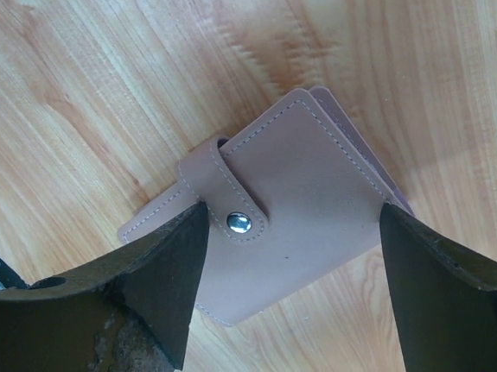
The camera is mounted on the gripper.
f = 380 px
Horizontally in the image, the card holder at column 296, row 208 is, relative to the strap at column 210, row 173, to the right.
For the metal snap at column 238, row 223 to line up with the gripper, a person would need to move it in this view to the right.
